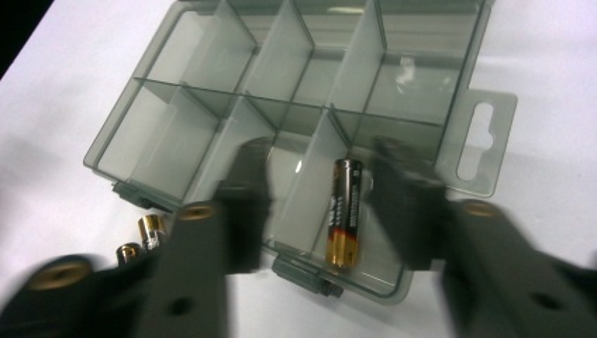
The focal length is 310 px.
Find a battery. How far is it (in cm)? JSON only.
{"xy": [342, 221], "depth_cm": 14.4}
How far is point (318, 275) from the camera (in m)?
0.119
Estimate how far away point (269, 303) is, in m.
0.155
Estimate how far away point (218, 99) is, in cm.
17.5
